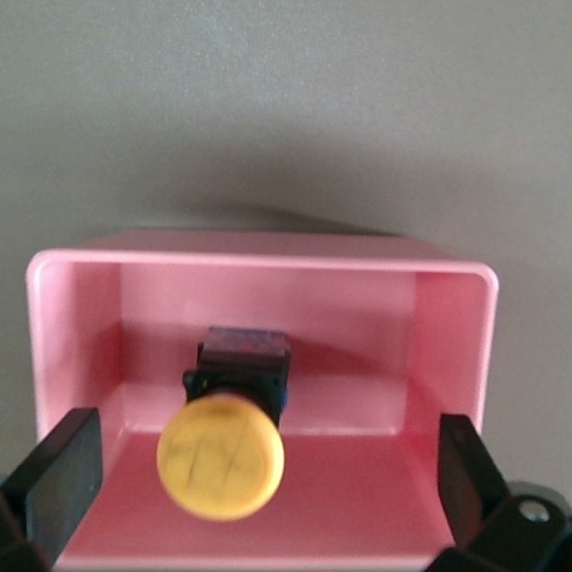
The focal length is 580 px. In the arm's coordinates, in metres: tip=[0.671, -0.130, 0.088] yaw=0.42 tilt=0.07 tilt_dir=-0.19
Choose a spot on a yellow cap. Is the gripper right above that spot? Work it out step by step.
Yellow cap: at (222, 446)
Where the gripper would land: (274, 326)
Error right in the image ≈ -0.016 m
Error up in the image ≈ -0.009 m
Image right, in the arm's axes = (cos(yaw), sin(yaw)) = (cos(0.42), sin(0.42)) = (0.913, 0.408)
Image up, in the arm's axes = (-sin(yaw), cos(yaw)) = (-0.408, 0.913)
Move = error right · image right + error up · image up = -0.016 · (0.913, 0.408) + (-0.009) · (-0.408, 0.913) = (-0.011, -0.015) m
New position = tip + move = (0.671, -0.130) + (-0.011, -0.015) = (0.660, -0.145) m
Distance to move = √((-0.011)² + (-0.015)²) = 0.019 m
Lined up (within 0.02 m)? 0.019 < 0.02, so yes
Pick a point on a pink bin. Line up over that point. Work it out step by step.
Pink bin: at (387, 318)
Where the gripper would land: (274, 326)
Error right in the image ≈ 0.050 m
Error up in the image ≈ 0.001 m
Image right, in the arm's axes = (cos(yaw), sin(yaw)) = (cos(0.42), sin(0.42)) = (0.913, 0.408)
Image up, in the arm's axes = (-sin(yaw), cos(yaw)) = (-0.408, 0.913)
Move = error right · image right + error up · image up = 0.050 · (0.913, 0.408) + 0.001 · (-0.408, 0.913) = (0.045, 0.021) m
New position = tip + move = (0.671, -0.130) + (0.045, 0.021) = (0.716, -0.109) m
Distance to move = √(0.045² + 0.021²) = 0.050 m
Lined up before the move (within 0.02 m)? 0.050 ≥ 0.02, so no
